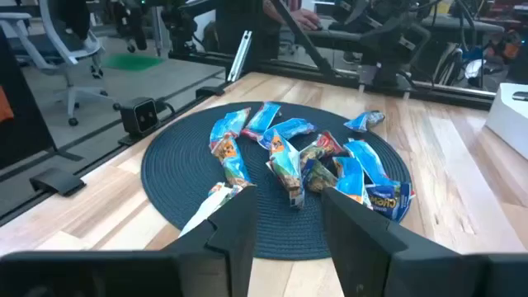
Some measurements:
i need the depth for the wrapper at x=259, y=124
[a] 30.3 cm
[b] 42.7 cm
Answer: b
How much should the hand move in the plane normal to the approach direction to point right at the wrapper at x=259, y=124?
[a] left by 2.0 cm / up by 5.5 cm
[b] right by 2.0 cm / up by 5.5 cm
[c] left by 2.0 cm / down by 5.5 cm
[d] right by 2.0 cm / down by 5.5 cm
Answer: c
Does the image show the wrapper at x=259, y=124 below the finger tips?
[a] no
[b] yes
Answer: a
